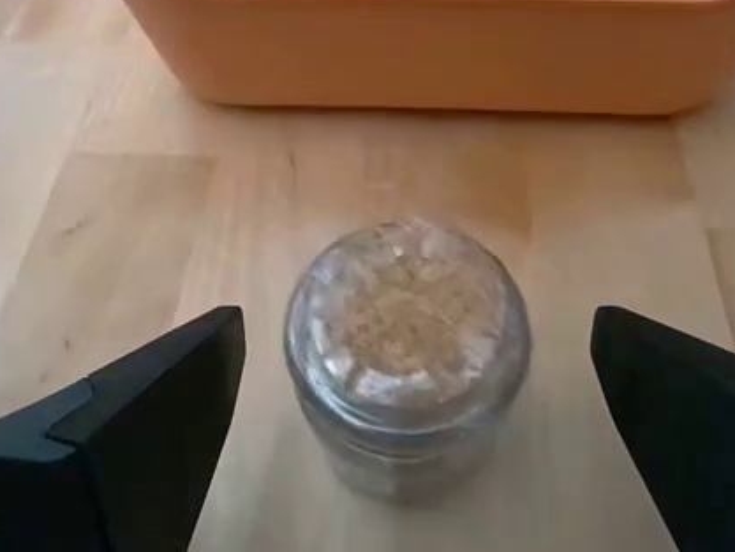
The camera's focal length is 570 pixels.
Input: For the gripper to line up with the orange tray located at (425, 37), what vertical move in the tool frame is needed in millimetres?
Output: Up 54mm.
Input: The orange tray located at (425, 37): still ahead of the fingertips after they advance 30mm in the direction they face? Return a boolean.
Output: True
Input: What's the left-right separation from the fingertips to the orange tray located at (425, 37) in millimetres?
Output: Right 6mm.
